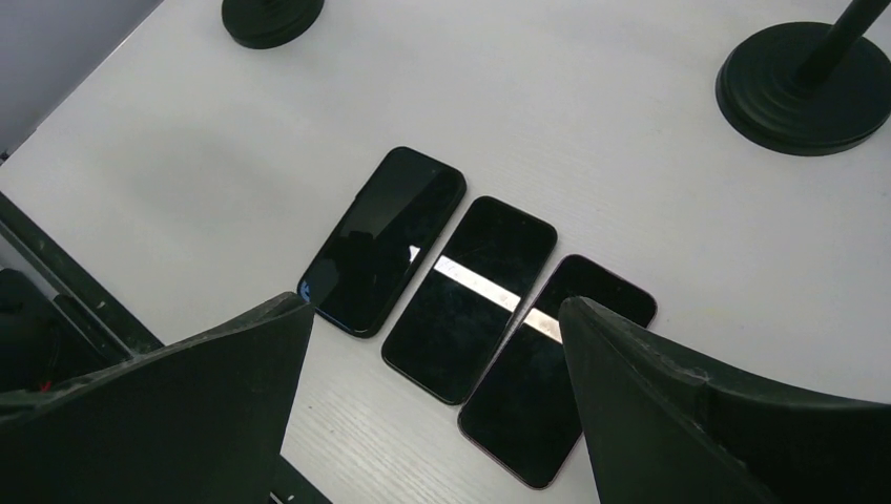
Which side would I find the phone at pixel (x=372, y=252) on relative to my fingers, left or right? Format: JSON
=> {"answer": "left"}
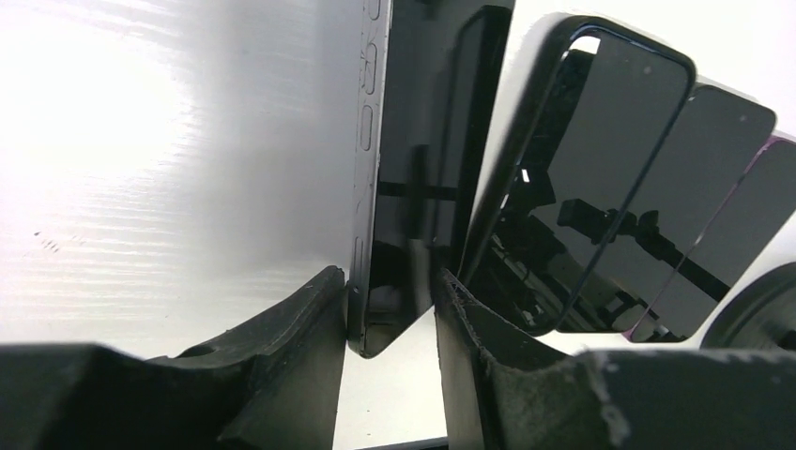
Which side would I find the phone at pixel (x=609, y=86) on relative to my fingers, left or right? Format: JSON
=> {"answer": "right"}
